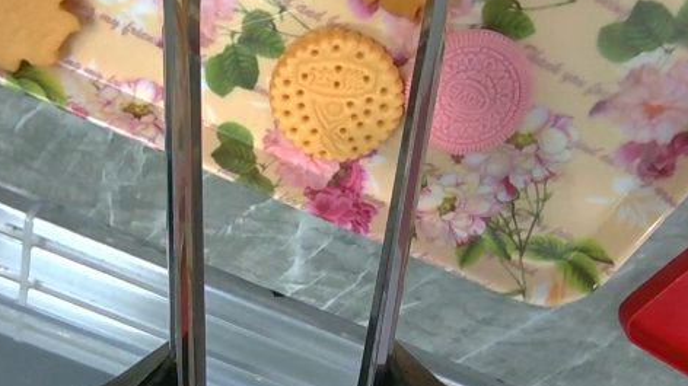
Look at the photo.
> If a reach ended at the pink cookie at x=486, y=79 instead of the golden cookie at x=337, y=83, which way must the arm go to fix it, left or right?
Left
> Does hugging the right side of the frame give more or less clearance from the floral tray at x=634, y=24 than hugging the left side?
Less
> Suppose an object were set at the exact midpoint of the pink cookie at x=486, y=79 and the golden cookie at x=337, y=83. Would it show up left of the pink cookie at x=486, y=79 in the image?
Yes
